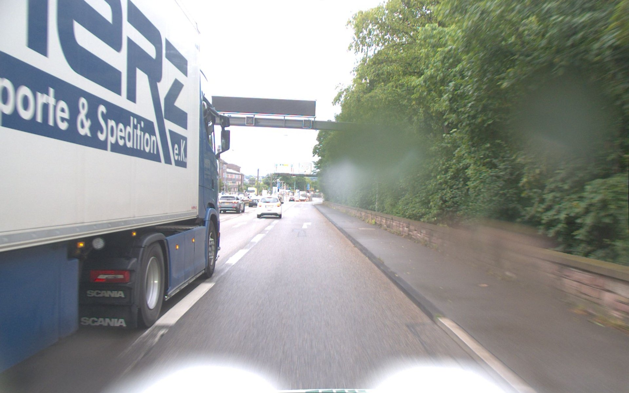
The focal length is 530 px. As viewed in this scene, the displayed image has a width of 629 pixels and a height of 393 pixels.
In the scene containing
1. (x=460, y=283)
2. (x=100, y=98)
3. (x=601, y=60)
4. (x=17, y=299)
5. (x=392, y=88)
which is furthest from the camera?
(x=392, y=88)

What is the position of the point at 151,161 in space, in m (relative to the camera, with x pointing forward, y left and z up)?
(5.86, 1.86, 0.33)

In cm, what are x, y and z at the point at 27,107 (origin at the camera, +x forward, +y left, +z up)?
(333, 184, 51)

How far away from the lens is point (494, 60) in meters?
10.4

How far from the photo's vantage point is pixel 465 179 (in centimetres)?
1628

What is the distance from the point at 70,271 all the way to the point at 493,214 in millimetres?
9713

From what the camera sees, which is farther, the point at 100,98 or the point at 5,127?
the point at 100,98

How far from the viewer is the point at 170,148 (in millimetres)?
6571

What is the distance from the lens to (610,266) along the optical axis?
22.4 feet

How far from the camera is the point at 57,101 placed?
375 cm

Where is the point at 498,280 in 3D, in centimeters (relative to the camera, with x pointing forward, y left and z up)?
(941, -318, -148)

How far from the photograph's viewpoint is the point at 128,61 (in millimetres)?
5160

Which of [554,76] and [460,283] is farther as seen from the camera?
[460,283]

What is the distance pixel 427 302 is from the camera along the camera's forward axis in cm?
751

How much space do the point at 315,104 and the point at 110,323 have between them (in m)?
27.0

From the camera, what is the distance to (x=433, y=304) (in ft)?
23.7

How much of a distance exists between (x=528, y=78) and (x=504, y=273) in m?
3.39

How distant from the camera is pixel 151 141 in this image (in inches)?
229

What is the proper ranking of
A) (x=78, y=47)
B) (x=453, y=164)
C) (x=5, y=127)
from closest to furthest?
(x=5, y=127) < (x=78, y=47) < (x=453, y=164)

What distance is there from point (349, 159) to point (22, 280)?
38196 millimetres

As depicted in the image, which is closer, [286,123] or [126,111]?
[126,111]

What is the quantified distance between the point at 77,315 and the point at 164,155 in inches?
83.8

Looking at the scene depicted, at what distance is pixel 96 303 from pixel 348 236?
50.2 feet
